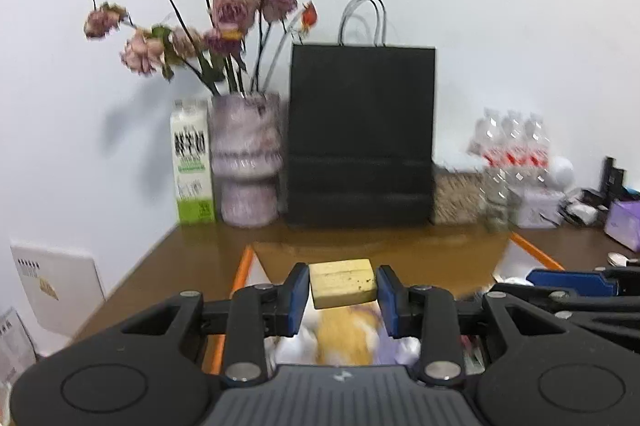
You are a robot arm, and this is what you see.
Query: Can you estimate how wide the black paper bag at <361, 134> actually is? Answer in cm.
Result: 25.1 centimeters.
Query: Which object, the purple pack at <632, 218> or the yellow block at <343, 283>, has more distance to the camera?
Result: The purple pack.
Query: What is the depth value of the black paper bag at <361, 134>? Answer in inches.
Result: 22.5 inches.
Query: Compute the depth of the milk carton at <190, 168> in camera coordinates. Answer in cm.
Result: 58.2 centimeters.
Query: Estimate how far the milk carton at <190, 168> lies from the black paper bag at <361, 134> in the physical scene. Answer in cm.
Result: 31.5 centimeters.
